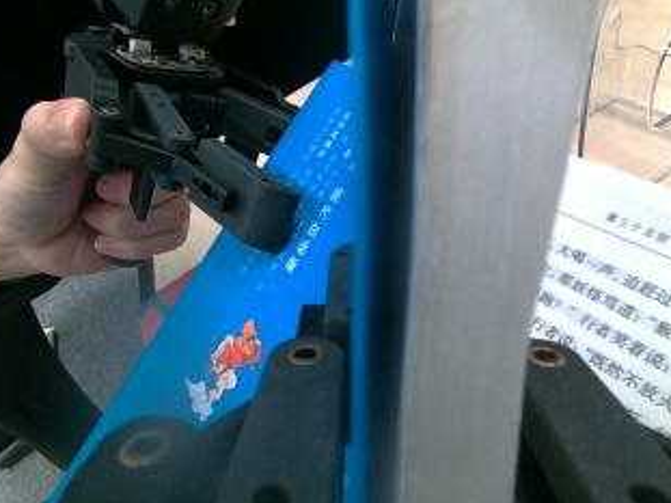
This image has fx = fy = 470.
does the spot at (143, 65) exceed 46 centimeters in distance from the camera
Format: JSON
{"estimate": false}

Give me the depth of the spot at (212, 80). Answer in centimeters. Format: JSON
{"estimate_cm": 20.2}

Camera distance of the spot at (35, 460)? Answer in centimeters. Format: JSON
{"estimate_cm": 117.1}

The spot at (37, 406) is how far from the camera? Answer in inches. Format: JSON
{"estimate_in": 16.8}

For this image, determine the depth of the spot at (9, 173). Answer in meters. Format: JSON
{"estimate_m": 0.210}

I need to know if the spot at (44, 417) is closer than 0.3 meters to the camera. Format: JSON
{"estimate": false}

